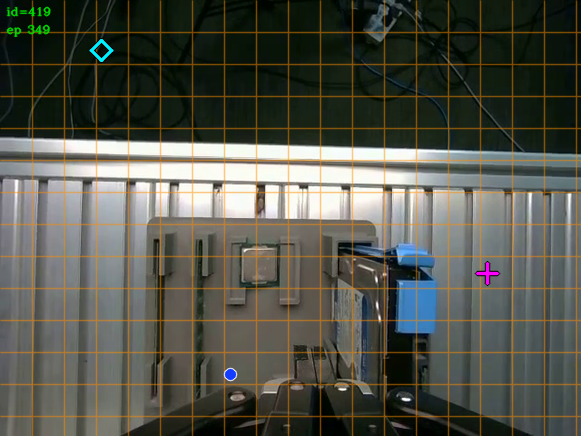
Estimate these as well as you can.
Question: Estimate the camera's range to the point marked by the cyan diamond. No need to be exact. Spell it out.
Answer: one hundred fifteen centimetres

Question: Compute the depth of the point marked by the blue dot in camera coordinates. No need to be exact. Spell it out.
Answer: thirty-two centimetres

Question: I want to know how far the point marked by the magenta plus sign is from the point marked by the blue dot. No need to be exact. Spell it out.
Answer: twenty-six centimetres

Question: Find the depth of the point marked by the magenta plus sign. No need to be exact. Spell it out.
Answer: thirty-four centimetres

